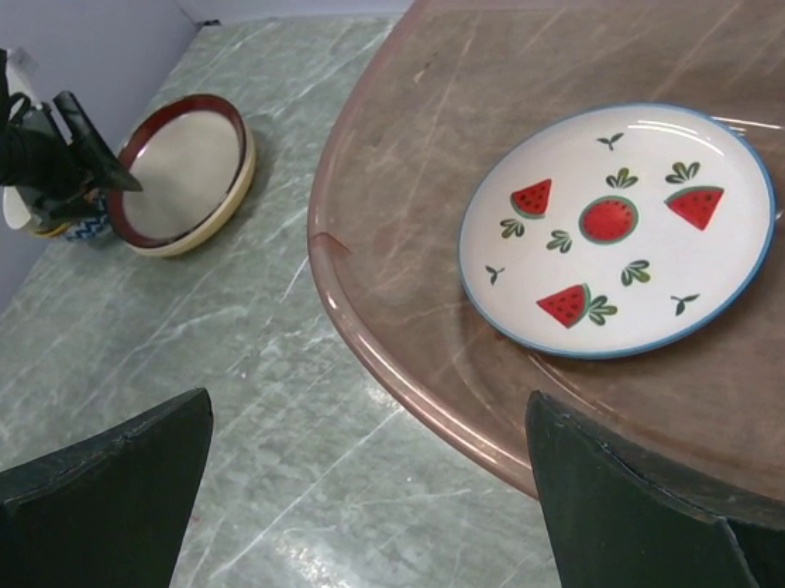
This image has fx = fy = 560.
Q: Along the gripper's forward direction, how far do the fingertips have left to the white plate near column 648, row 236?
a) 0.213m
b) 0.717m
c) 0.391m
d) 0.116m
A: a
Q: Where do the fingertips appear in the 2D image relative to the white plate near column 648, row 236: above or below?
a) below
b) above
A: a
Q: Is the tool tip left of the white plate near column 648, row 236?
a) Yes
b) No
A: a
